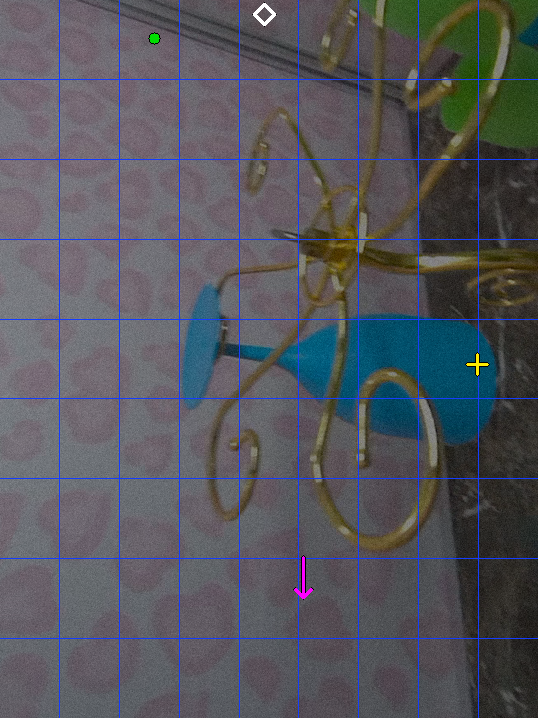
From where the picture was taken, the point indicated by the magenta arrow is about 610 mm away.
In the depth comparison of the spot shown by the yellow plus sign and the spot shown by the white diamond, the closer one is the spot shown by the yellow plus sign.
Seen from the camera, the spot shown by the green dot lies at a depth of 783 mm.
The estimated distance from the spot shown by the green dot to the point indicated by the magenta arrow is 774 mm.
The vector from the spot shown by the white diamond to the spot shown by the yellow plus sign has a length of 715 mm.
